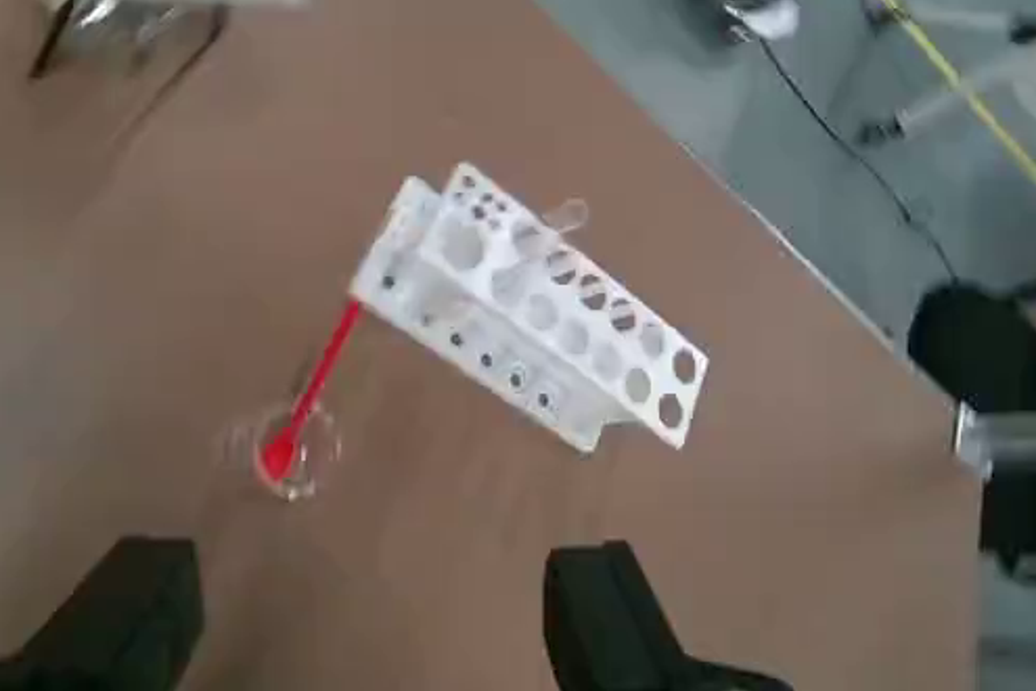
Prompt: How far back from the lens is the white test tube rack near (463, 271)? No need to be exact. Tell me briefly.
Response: From the lens, the white test tube rack near (463, 271) is about 46 centimetres away.

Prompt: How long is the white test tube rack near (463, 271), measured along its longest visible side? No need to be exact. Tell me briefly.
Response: The estimate for the length of the white test tube rack near (463, 271) is 24 centimetres.

